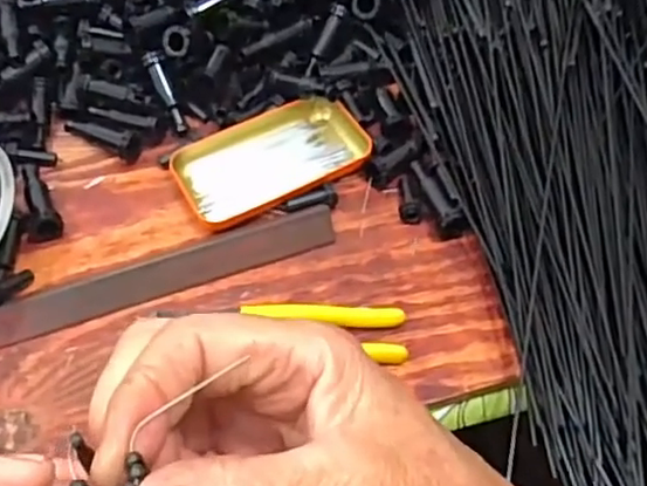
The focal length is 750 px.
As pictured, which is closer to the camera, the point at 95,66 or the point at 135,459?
the point at 135,459

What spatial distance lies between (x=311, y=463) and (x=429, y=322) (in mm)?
332

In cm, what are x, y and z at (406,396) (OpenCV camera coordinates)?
(2.4, 4.4, 22.1)

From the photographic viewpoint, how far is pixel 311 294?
1.710 ft

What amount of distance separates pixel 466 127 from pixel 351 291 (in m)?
0.154

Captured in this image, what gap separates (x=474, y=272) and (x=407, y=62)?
0.197 meters

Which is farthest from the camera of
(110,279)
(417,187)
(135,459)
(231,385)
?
(417,187)

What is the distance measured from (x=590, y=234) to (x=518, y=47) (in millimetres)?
165

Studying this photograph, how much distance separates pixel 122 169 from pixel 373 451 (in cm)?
44.2

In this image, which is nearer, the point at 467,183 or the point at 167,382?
the point at 167,382

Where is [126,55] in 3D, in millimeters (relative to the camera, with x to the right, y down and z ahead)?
(-164, -157, 613)

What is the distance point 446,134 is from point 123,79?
267 mm

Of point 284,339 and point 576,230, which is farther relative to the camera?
point 576,230

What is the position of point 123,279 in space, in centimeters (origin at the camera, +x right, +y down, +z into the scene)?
(-13.9, 2.5, 51.2)

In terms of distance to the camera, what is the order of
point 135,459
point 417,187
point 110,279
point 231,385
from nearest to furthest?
point 135,459 → point 231,385 → point 110,279 → point 417,187

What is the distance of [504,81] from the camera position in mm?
579

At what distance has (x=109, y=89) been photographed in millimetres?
586

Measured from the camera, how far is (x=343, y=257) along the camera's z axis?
542 mm

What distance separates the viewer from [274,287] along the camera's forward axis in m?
0.522

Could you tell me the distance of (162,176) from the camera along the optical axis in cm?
57.7

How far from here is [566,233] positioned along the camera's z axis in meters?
0.515

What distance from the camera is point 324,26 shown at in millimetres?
645

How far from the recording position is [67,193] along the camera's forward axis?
56.4cm
